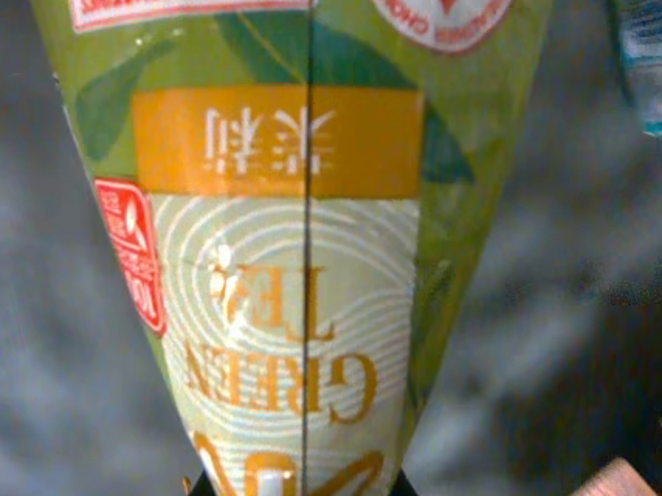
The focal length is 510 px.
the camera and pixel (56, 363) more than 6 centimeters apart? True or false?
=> True
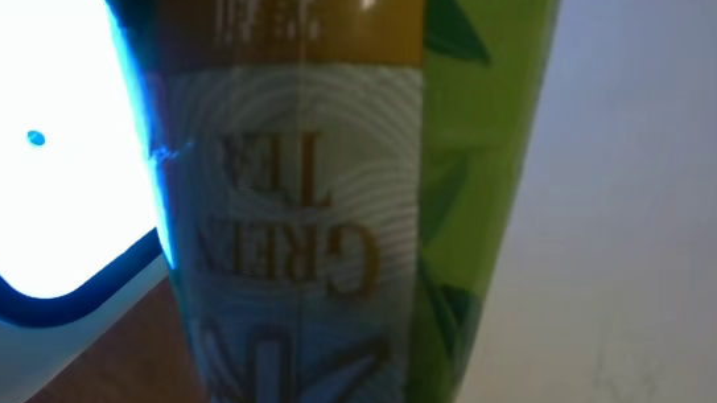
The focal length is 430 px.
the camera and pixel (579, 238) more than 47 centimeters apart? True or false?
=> False
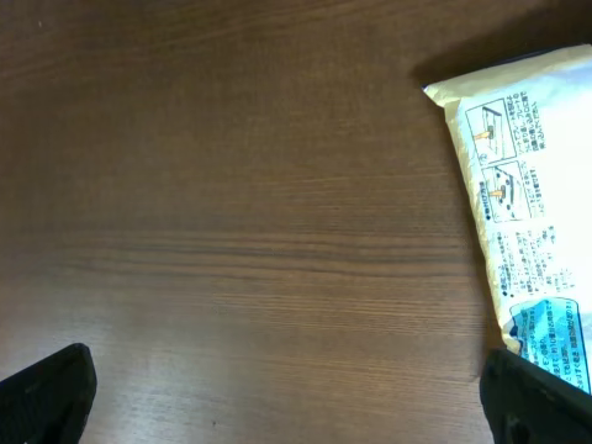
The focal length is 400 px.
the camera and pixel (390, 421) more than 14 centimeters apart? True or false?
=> True
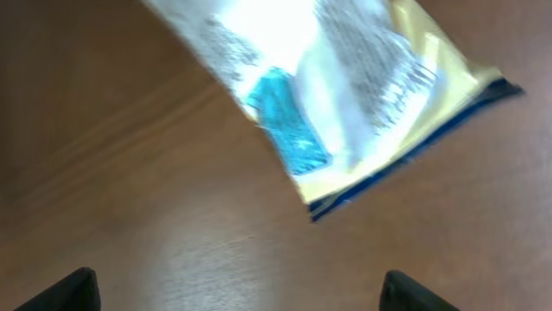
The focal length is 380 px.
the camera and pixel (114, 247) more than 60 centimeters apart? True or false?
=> False
